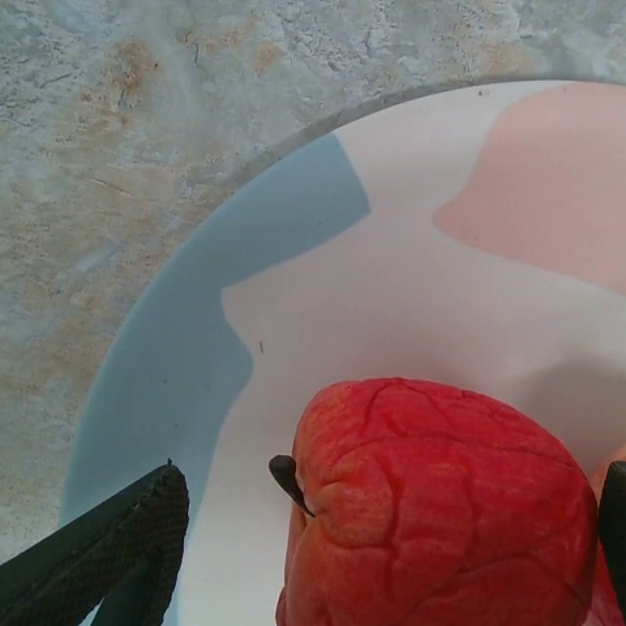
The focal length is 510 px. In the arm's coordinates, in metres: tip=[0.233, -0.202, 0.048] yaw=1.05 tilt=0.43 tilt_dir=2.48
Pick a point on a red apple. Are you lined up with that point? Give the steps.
Red apple: at (434, 501)
Where the gripper would land: (394, 491)
Error right in the picture ≈ 0.006 m
Error up in the picture ≈ 0.004 m
Picture right, in the arm's axes = (cos(yaw), sin(yaw)) = (cos(1.05), sin(1.05)) = (0.498, 0.867)
Picture up, in the arm's axes = (-sin(yaw), cos(yaw)) = (-0.867, 0.498)
Move = error right * picture right + error up * picture up = 0.006 * (0.498, 0.867) + 0.004 * (-0.867, 0.498) = (0.000, 0.007) m
Goal = tip + move = (0.233, -0.202) + (0.000, 0.007) = (0.233, -0.195) m
Distance to move = sqrt(0.000^2 + 0.007^2) = 0.007 m
Lined up (within 0.02 m)? 0.007 < 0.02, so yes
